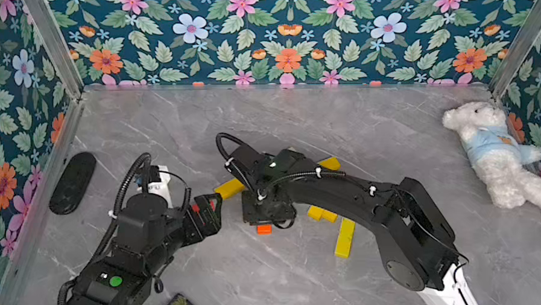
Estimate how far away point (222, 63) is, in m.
1.197
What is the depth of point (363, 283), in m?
0.887
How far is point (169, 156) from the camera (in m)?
1.088
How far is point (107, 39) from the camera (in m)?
1.141
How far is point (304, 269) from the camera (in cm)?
90.5
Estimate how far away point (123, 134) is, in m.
1.140
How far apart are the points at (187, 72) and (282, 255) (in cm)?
57.7
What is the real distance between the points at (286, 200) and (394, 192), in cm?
19.0
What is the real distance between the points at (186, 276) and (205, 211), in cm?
25.9
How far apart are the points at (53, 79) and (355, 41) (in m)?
0.804
